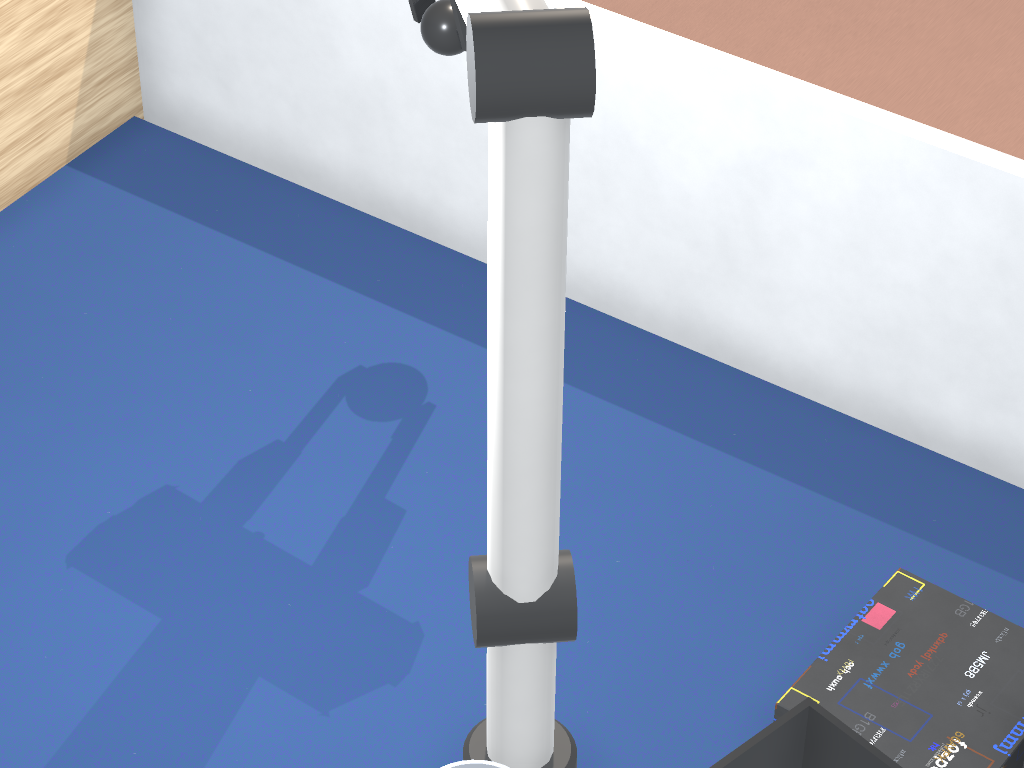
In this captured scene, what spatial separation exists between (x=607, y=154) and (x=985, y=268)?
32.2 centimetres

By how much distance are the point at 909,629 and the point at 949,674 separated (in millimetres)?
47

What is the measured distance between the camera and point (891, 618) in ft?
5.74

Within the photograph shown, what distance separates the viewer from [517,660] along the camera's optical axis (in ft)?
5.20

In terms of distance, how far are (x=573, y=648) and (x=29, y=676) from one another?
375 millimetres

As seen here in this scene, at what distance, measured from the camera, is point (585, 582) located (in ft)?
6.02

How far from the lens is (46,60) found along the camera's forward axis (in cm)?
214.6

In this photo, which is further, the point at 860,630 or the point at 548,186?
the point at 860,630

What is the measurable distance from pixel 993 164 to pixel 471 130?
18.30 inches

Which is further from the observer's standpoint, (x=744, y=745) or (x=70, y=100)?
(x=70, y=100)

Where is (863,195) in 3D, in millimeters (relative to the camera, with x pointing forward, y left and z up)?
(1877, -257, 138)

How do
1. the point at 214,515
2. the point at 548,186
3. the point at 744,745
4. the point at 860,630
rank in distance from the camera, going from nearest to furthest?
the point at 548,186 < the point at 744,745 < the point at 860,630 < the point at 214,515

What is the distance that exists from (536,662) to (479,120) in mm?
406

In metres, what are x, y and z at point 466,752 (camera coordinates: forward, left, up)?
(1.668, 0.030, -0.239)

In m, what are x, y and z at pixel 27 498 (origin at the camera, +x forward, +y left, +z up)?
(1.898, 0.358, -0.085)

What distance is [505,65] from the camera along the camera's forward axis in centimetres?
130.4

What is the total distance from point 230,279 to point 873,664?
667mm

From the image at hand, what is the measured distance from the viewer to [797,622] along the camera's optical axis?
5.930 feet

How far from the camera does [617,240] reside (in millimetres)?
2048

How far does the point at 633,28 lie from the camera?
192.9 centimetres

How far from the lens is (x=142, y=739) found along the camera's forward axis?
171.9 cm

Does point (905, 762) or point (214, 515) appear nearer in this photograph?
point (905, 762)

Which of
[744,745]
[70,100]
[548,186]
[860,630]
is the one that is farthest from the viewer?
[70,100]
